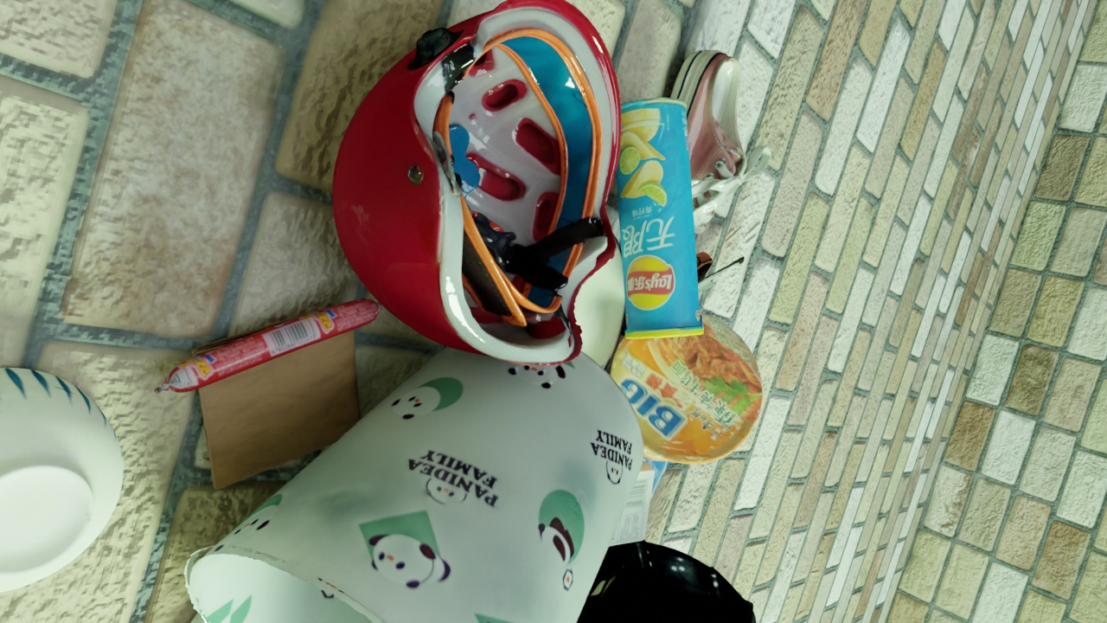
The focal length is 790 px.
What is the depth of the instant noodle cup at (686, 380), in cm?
80.6
